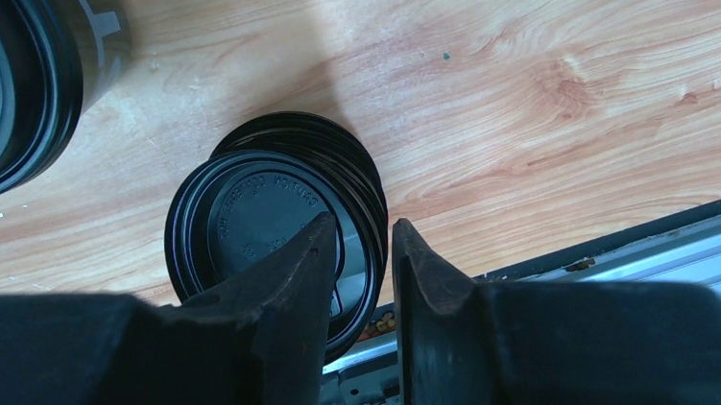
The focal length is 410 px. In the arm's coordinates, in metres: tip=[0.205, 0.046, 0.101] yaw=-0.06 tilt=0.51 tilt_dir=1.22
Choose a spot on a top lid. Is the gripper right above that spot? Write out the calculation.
Top lid: at (28, 59)
Spot straight below the gripper: (361, 219)
Error right in the picture: about -0.086 m
Error up in the picture: about 0.061 m
Picture right, in the arm's axes = (cos(yaw), sin(yaw)) = (cos(-0.06), sin(-0.06)) = (0.998, -0.060)
Picture up, in the arm's axes = (-sin(yaw), cos(yaw)) = (0.060, 0.998)
Move = error right * picture right + error up * picture up = -0.086 * (0.998, -0.060) + 0.061 * (0.060, 0.998) = (-0.082, 0.066) m
Target = tip + move = (0.205, 0.046) + (-0.082, 0.066) = (0.123, 0.112) m
Length of the move = sqrt((-0.082)^2 + 0.066^2) = 0.105 m
Lined up (within 0.02 m)? 0.105 >= 0.02, so no
